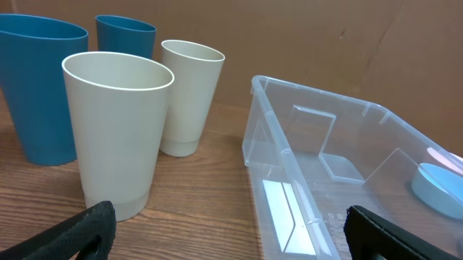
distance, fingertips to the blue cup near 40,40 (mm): 251
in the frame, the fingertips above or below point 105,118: below
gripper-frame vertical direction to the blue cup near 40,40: up
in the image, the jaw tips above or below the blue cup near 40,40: below
